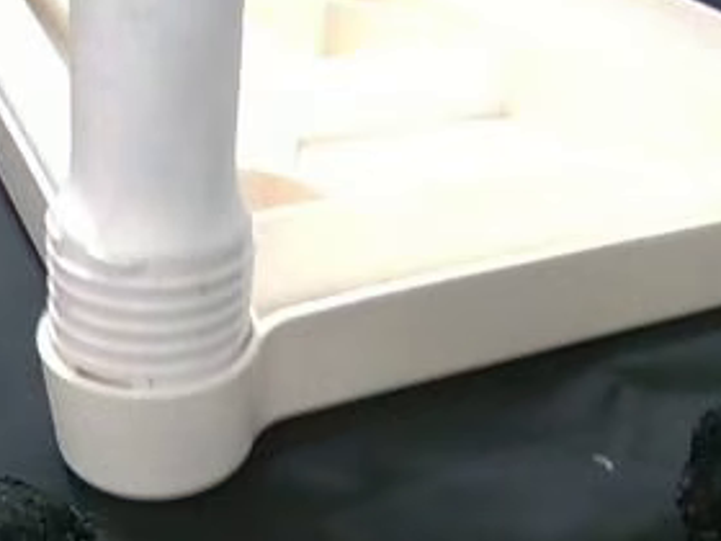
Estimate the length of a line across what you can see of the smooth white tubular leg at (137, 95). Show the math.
True span ≈ 3.3 cm
Endpoints: (73, 95), (238, 95)
Apparent span = 238 - 73 = 165 px
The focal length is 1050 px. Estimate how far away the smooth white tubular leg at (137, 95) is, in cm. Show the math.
Distance = focal length · true span / apparent span = 1050 · 3.3 / 165 = 21.0 cm
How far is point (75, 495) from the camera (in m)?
0.263
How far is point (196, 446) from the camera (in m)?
0.253
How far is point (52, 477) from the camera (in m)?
0.267
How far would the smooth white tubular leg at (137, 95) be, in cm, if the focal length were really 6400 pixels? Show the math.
Distance = focal length · true span / apparent span = 6400 · 3.3 / 165 = 128.0 cm
